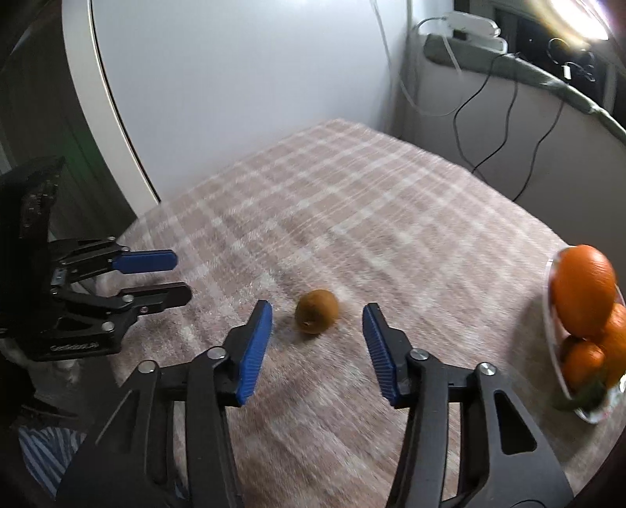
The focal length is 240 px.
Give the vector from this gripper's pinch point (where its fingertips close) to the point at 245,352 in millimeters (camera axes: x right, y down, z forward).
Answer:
(-26, 2, -51)

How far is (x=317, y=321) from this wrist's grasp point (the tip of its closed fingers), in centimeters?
1.9

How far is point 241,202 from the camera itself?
10.12 inches

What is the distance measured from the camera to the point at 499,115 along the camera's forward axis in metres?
0.34

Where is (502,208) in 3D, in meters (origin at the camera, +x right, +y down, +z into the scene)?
(0.227, -0.045, 0.223)

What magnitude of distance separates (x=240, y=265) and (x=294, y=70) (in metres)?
0.33

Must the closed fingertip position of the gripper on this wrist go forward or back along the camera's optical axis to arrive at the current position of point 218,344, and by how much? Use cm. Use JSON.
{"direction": "forward", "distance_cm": 2.3}

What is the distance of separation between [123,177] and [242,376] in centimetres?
31.2

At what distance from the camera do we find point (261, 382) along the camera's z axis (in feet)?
0.44

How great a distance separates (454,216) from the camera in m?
0.22

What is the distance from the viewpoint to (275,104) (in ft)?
1.11

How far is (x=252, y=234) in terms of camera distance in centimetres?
22.2

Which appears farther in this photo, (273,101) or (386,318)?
(273,101)

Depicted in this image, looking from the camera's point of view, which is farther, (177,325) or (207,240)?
(207,240)

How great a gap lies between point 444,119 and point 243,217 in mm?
528

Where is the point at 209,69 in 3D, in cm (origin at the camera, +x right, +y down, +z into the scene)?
(-14.1, -23.7, 23.6)

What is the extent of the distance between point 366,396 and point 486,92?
57.4cm

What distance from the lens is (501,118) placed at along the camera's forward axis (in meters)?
0.34

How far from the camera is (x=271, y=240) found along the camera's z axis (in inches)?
8.50

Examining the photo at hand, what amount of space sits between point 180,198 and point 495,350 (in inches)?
14.71

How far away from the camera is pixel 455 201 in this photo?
0.770ft

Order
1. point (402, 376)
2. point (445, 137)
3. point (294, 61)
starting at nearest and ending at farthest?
point (402, 376)
point (294, 61)
point (445, 137)

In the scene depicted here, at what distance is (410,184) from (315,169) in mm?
116

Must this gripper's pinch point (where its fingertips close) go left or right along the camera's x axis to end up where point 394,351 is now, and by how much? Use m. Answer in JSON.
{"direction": "right", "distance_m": 0.029}

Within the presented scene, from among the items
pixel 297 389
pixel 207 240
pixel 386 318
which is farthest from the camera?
pixel 207 240

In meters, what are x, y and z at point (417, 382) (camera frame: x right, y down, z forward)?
(0.034, 0.045, 0.065)

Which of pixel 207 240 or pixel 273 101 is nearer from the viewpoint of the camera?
pixel 207 240
